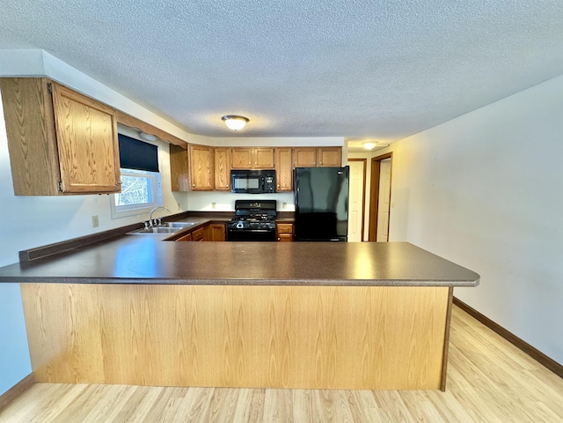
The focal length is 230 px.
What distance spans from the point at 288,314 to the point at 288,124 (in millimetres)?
2376

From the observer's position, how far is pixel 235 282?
1.34 m

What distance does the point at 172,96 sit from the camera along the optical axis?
2.14 metres

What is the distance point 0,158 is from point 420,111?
11.7 ft

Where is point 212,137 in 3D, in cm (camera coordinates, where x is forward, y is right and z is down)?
(394, -117, -124)

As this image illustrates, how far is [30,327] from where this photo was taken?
159cm

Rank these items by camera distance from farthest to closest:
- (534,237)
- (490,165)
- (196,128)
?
(196,128) > (490,165) > (534,237)

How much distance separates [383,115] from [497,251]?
71.1 inches

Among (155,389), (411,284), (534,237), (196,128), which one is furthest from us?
(196,128)

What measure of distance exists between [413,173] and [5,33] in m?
4.34

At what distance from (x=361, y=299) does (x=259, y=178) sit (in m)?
2.75

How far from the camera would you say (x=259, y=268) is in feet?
4.90

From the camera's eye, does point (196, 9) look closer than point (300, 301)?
Yes

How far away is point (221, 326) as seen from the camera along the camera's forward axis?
1.58 meters

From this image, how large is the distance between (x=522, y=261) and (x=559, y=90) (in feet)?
4.44

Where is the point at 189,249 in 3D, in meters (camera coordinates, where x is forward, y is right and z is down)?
(1.90, -0.75, 0.31)

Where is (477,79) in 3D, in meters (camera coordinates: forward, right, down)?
(1.81, 1.52, -1.02)

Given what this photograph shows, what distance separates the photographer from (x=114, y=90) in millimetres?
2037

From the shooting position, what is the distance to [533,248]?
1.92 metres

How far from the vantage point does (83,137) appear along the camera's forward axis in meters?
1.72

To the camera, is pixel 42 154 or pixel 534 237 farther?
pixel 534 237

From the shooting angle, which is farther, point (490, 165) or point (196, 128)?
point (196, 128)

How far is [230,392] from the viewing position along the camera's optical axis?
1.60 m
